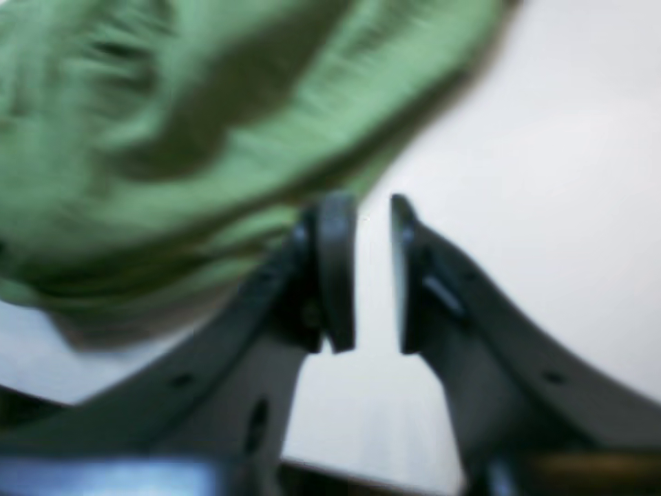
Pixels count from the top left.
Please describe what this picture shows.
A dark two-fingered gripper is positioned above a pale surface on which a crumpled piece of green fabric lies.
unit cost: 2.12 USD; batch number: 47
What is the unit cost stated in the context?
The stated unit cost is 2.12 USD.
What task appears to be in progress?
The gripper appears to be about to handle a piece of cloth, although the exact task is unclear.
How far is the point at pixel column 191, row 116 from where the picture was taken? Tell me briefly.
Around 9.0 inches.
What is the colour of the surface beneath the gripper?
White or pale grey
